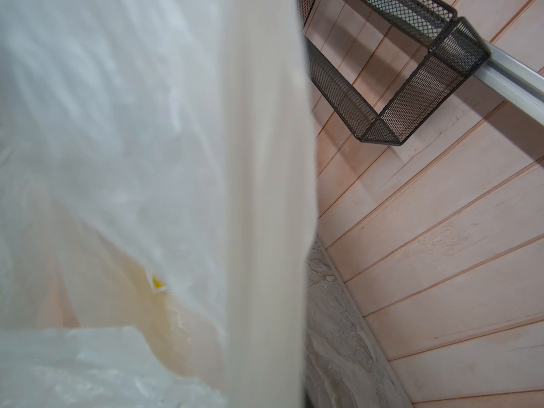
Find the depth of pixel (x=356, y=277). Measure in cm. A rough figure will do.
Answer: 49 cm.
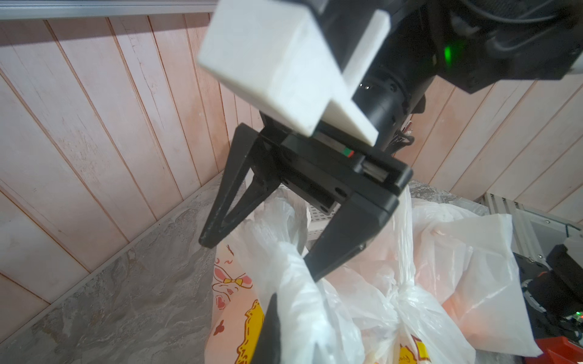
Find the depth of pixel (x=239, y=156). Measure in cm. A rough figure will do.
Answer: 12 cm.
